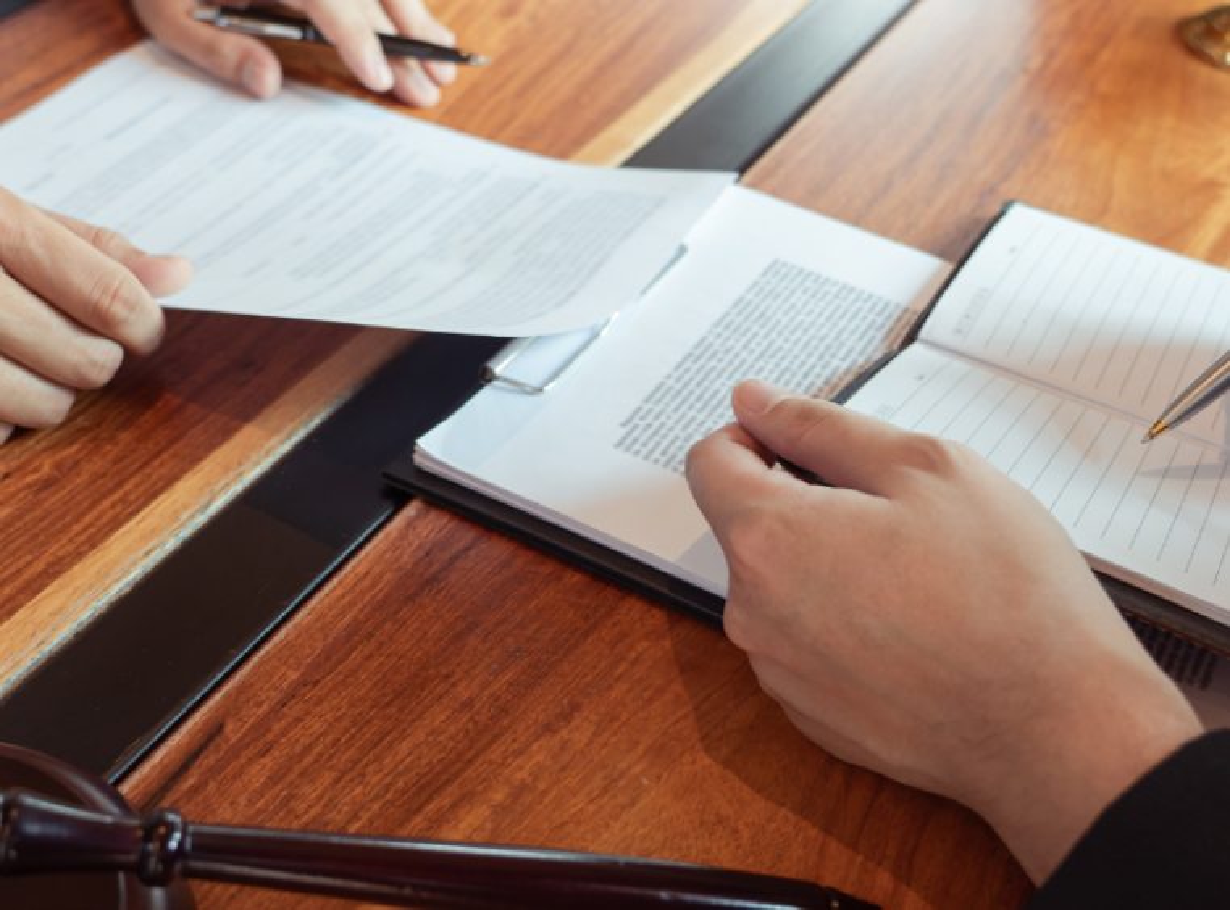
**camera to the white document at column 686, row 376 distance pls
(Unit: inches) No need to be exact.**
31 inches

